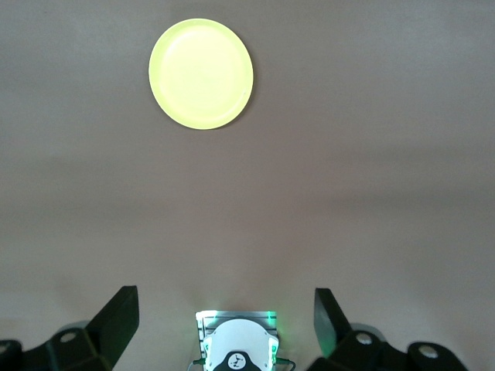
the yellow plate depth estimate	20.8 inches
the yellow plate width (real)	7.2 inches
